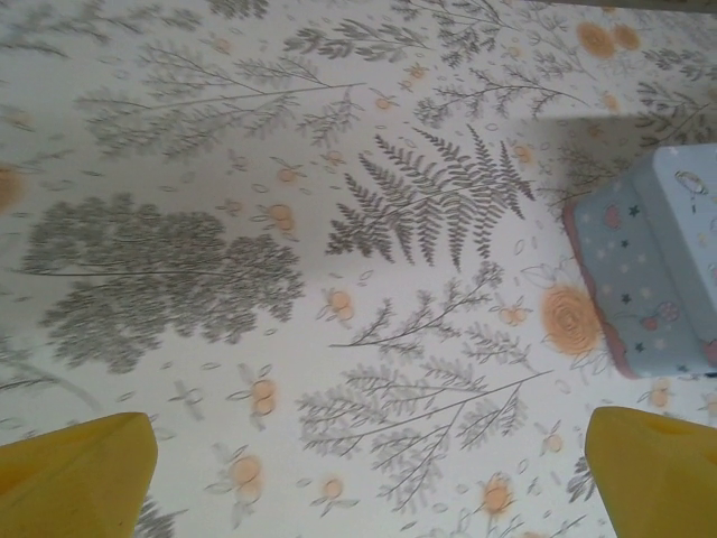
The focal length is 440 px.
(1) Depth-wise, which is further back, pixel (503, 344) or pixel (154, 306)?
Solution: pixel (503, 344)
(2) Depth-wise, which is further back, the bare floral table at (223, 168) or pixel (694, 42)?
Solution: pixel (694, 42)
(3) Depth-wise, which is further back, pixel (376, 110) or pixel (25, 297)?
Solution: pixel (376, 110)
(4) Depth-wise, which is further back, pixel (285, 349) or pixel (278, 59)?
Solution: pixel (278, 59)
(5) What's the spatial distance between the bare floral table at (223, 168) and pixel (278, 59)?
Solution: 8.9 cm
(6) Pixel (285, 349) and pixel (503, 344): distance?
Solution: 13.0 cm
